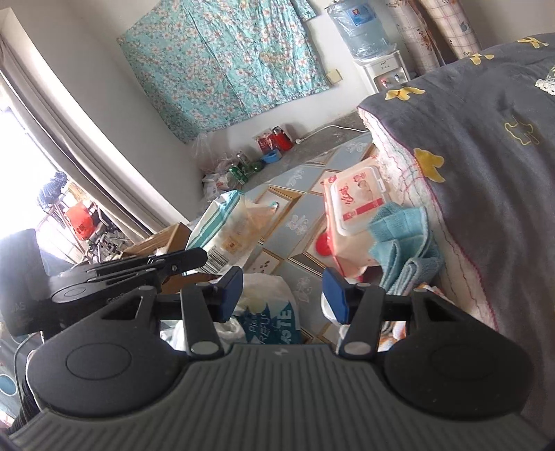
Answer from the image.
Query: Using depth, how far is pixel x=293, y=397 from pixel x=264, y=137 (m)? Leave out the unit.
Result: 1.91
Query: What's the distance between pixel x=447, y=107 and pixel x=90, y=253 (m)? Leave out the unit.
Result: 2.48
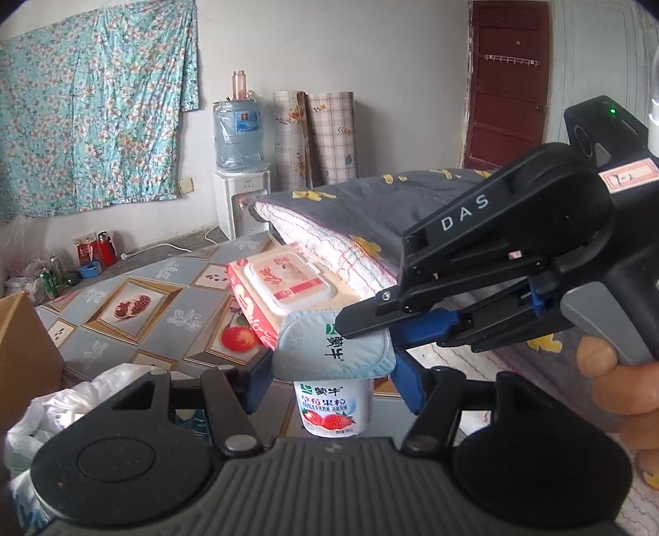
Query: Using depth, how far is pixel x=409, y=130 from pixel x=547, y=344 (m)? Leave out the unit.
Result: 2.09
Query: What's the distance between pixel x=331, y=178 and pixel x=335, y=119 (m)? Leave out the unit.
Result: 0.35
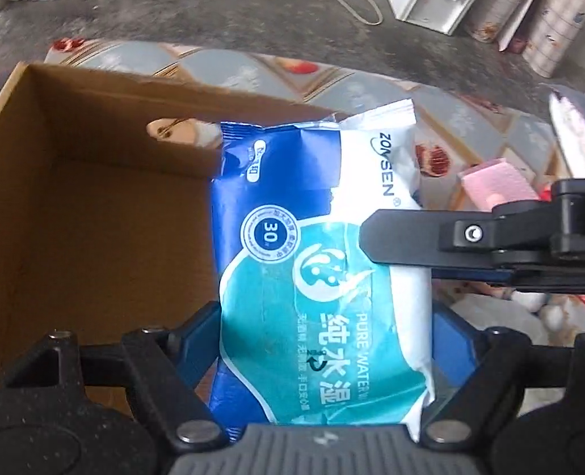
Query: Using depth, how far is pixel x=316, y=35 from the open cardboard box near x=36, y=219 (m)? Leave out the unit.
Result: 1.16
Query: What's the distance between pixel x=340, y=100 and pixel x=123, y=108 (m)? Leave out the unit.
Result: 0.24
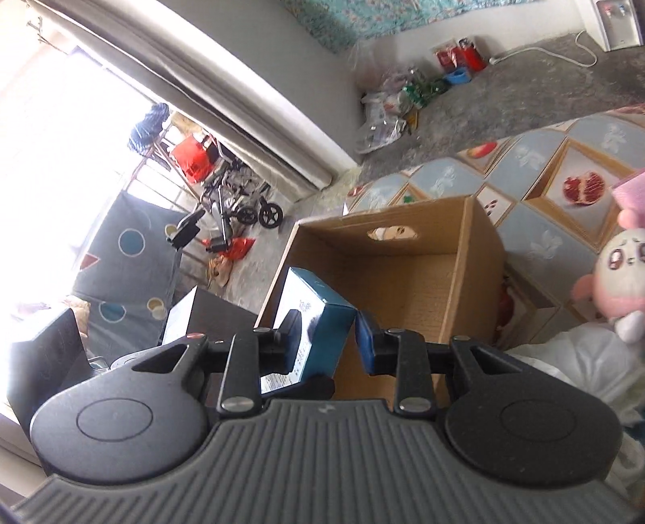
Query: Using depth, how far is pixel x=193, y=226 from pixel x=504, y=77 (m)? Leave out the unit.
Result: 2.03
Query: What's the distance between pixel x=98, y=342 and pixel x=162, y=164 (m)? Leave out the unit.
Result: 1.46
